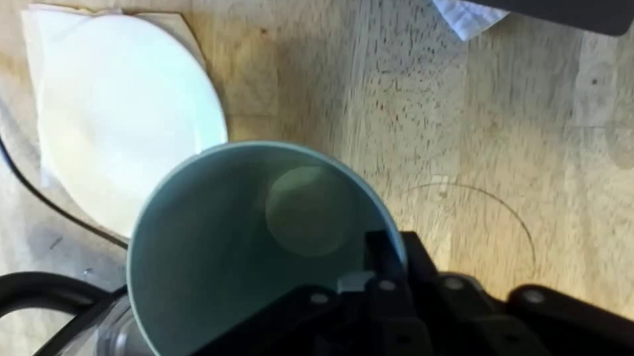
The estimated depth of point 302,299 from the camera is 12 cm.
The actual distance between the cup at 210,259 and the white plate at 130,114 is close to 23 cm.
From where the picture was taken, the cup at 210,259 is about 21 cm away.
Between point 100,13 and point 421,347, the one closer to the camera is point 421,347.
In this image, the depth of point 179,155 is roughly 39 cm.
The z-distance from the camera to the white plate at 130,114 is 39 cm.
As for point 127,36 and point 512,9, the farther away is point 127,36.
In camera coordinates, point 100,157 has a depth of 41 cm.
